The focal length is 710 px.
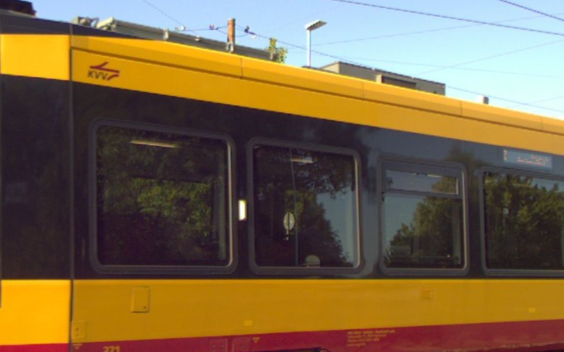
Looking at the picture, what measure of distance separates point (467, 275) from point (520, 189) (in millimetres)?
5413

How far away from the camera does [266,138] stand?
7.26 metres

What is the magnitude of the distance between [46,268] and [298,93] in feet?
10.7

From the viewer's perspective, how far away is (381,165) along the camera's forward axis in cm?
840

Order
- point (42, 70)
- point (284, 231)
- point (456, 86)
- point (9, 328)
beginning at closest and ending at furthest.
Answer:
point (9, 328), point (42, 70), point (284, 231), point (456, 86)

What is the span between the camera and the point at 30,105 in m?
5.77

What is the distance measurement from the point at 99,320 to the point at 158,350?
2.17ft

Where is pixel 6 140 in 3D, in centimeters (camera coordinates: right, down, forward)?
(-225, -30, 564)

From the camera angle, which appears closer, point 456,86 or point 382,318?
point 382,318

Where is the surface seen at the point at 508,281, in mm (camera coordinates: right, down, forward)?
(2779, 1300, 9705)

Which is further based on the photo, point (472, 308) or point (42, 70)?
point (472, 308)

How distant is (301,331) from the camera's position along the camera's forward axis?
24.0 feet

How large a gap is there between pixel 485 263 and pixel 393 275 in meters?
1.71

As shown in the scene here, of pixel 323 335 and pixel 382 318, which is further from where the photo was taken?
pixel 382 318

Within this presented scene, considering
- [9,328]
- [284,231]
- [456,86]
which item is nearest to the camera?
[9,328]

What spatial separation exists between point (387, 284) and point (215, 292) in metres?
2.35

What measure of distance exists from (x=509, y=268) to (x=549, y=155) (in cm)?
164

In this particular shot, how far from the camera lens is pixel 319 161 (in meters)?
10.7

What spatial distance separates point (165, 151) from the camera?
8968 millimetres

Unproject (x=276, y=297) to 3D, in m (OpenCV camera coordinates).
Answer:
(-0.05, 1.15, 7.15)

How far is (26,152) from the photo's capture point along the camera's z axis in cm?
574

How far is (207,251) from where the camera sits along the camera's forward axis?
6826 millimetres

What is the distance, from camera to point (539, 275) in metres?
10.1
